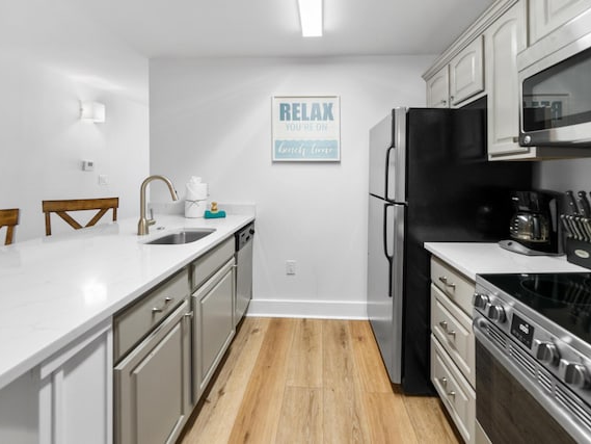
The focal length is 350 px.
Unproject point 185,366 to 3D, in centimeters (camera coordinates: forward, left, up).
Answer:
(158, 48, -64)

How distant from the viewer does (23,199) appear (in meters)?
3.04

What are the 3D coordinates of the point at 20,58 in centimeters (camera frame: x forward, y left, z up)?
(294, 221, 132)

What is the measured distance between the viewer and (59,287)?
107cm

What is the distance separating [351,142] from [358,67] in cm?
66

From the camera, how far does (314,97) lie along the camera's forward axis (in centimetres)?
311

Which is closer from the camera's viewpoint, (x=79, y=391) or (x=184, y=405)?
(x=79, y=391)

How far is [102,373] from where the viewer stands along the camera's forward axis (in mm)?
985

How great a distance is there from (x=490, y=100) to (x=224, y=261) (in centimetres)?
178

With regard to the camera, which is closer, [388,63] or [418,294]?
[418,294]

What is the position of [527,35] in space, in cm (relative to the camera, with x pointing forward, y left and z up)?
(155, -104, 84)

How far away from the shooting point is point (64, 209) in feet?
7.88

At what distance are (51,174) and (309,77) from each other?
253 cm

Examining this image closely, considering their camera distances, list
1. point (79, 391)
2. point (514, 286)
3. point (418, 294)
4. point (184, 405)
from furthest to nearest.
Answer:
point (418, 294)
point (184, 405)
point (514, 286)
point (79, 391)

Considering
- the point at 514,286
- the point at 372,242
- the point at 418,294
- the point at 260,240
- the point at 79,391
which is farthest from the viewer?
the point at 260,240

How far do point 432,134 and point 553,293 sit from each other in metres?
1.08

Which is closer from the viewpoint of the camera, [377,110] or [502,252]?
[502,252]

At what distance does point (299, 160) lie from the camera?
315 centimetres

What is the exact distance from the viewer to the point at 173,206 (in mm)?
3308

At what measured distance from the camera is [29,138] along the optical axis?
10.1ft

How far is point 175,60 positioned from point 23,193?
171 cm

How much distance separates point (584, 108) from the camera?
1.08 metres

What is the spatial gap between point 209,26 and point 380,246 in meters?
2.03
